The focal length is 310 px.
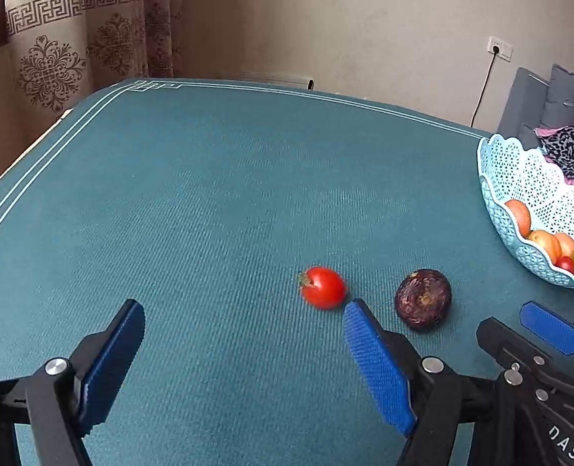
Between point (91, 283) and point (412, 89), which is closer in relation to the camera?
point (91, 283)

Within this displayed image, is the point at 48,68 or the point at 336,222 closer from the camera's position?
the point at 336,222

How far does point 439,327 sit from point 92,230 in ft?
0.868

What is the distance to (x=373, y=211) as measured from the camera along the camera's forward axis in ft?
0.872

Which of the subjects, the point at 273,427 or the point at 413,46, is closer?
the point at 273,427

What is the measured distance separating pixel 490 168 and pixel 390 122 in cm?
16.8

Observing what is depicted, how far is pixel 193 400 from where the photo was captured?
0.139 metres

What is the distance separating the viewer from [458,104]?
1351mm

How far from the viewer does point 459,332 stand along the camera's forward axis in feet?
0.636

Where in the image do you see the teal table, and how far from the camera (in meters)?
(195, 196), 0.241 meters

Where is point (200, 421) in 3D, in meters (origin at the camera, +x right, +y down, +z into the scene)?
(-0.041, 0.098, 0.133)

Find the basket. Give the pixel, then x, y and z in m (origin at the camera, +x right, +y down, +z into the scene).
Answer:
(501, 161), at (0.279, -0.087, 0.318)

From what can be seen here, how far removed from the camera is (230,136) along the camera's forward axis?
0.314 meters

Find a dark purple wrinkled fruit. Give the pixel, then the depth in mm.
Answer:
(423, 298), 184 mm

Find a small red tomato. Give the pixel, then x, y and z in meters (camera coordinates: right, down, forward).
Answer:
(323, 287), at (0.022, 0.032, 0.179)

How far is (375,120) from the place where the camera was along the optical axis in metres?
0.417

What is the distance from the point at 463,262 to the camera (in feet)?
0.795

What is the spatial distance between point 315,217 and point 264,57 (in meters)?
1.245

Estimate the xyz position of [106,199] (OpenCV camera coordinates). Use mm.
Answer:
(-146, -27, 220)

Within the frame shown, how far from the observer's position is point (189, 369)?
5.92 inches

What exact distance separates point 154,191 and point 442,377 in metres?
0.237
